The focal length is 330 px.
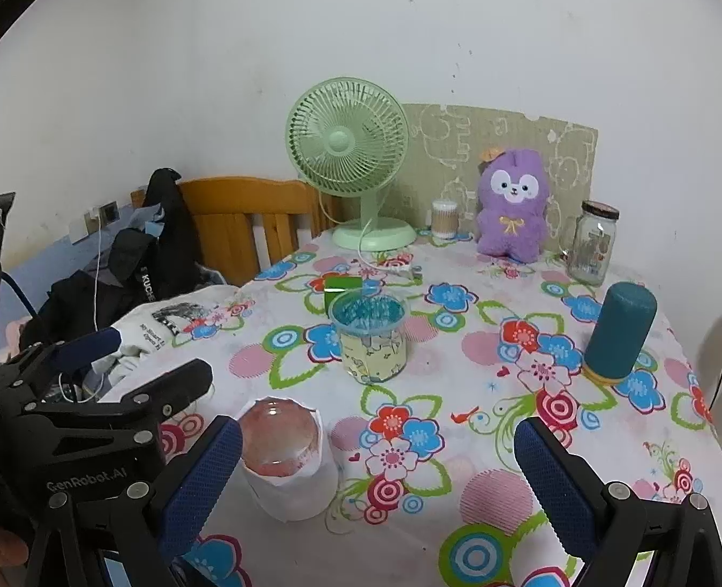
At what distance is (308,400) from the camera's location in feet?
0.997

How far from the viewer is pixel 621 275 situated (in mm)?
518

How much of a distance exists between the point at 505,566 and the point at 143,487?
0.723 feet

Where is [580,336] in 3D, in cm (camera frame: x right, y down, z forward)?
(28.8, 5.1, 36.0)

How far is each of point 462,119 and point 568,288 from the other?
0.392m

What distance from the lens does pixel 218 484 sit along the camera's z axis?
8.2cm

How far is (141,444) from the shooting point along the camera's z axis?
8.6cm

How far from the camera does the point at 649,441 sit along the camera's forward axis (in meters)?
0.205

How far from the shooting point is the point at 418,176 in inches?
27.09

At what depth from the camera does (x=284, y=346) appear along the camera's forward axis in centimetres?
38.4

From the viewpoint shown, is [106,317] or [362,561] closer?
[362,561]

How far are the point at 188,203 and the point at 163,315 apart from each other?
0.539 m

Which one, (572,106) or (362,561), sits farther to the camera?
(572,106)

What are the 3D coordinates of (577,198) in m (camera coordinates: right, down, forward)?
(0.438, -0.207, 0.551)

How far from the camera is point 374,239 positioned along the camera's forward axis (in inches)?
24.93

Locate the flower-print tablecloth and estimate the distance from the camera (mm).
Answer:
(433,522), 188 mm

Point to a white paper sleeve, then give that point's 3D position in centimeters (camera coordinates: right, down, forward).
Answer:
(299,498), at (-4.1, 13.0, 17.9)

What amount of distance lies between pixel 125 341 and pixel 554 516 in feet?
2.212

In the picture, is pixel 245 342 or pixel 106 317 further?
pixel 106 317
